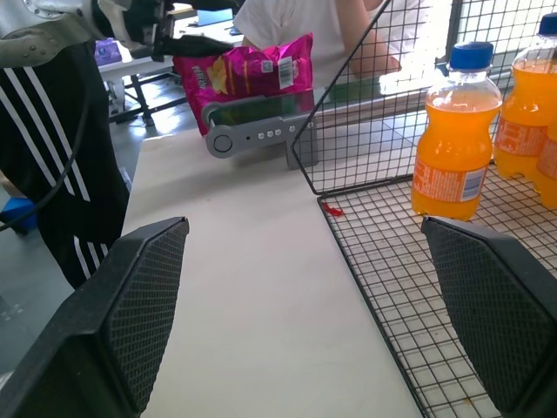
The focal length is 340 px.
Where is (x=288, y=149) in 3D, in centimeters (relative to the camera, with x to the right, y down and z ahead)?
(1.9, -7.4, 45.1)

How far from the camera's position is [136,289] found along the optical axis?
6.6cm

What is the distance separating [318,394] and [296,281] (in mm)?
99

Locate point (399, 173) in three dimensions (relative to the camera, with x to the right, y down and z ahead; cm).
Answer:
(15.3, -4.0, 42.2)

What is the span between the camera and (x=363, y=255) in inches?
12.59

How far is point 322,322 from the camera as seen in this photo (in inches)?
10.48

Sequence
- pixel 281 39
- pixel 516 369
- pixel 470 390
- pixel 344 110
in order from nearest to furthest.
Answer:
pixel 516 369, pixel 470 390, pixel 344 110, pixel 281 39

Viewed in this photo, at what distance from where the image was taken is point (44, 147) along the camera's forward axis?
2.031ft

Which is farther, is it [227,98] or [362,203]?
[227,98]

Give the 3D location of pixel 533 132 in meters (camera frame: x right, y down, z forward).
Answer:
(0.260, -0.073, 0.342)

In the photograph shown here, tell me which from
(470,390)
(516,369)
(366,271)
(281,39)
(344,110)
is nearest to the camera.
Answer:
(516,369)

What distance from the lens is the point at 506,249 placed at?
72mm

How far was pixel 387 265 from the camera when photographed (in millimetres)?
304

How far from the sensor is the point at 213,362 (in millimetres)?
250

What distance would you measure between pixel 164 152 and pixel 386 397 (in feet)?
1.609

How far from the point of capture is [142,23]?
0.352m

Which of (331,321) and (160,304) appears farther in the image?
(331,321)

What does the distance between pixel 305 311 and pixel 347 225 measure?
4.50 inches

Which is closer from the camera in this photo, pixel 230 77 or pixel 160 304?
pixel 160 304

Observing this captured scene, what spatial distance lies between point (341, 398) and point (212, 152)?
304 millimetres

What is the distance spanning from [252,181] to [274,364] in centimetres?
25.9

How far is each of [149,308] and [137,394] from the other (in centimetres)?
1.6

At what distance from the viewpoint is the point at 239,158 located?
51.4cm
